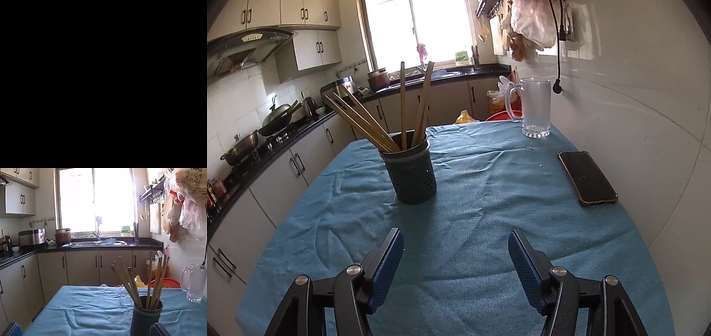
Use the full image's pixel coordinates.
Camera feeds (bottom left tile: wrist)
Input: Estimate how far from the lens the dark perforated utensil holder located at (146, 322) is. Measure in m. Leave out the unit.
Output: 0.337
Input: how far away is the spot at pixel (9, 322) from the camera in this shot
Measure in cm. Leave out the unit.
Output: 101.2
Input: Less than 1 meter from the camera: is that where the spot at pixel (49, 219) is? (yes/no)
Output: No
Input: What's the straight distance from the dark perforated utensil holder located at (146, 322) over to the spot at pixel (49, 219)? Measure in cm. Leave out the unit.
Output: 211.9
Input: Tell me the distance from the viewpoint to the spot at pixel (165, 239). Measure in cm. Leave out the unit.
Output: 150.7
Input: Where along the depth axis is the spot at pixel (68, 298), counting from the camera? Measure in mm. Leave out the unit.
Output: 587
